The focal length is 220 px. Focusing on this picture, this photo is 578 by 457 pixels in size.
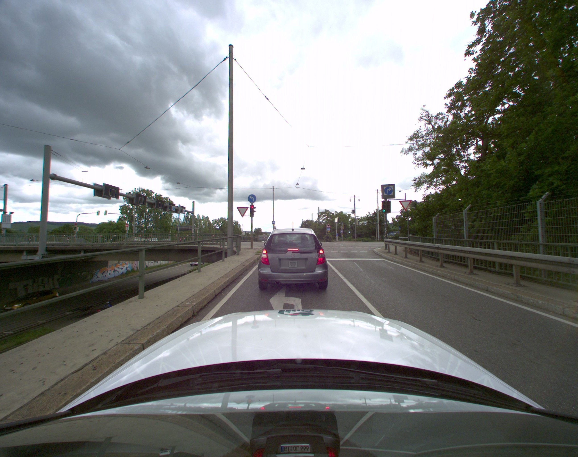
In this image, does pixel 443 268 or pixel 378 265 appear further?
pixel 378 265

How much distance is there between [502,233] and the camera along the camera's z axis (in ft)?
37.4

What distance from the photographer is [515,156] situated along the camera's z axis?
855cm

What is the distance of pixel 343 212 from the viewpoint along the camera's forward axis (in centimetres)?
6145

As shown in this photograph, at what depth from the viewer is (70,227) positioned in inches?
1921

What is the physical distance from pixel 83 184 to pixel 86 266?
23754 millimetres

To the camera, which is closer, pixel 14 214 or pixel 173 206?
pixel 173 206

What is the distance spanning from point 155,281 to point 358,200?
115 feet

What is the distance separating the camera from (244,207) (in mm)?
15341

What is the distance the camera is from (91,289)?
32.6 meters

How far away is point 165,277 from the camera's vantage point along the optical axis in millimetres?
41092

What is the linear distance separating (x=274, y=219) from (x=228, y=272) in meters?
40.0

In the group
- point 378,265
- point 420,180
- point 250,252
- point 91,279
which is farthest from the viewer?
point 91,279

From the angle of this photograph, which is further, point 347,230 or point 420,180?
point 347,230

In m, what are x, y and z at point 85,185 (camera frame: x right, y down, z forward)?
(-19.11, -3.83, 19.96)

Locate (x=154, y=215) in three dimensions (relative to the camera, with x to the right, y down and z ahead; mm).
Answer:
(-46505, -3759, 72825)

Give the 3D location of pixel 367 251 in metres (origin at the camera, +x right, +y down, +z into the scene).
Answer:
(5.23, 1.69, 15.29)

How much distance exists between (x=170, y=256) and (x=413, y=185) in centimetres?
2241

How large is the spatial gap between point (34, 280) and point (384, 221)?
191 ft

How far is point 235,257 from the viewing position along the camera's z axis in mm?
10529

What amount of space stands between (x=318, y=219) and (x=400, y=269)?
67.4m

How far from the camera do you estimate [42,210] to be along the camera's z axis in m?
16.6

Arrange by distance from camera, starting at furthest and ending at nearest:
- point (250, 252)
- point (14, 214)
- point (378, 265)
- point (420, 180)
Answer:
point (14, 214) → point (420, 180) → point (250, 252) → point (378, 265)
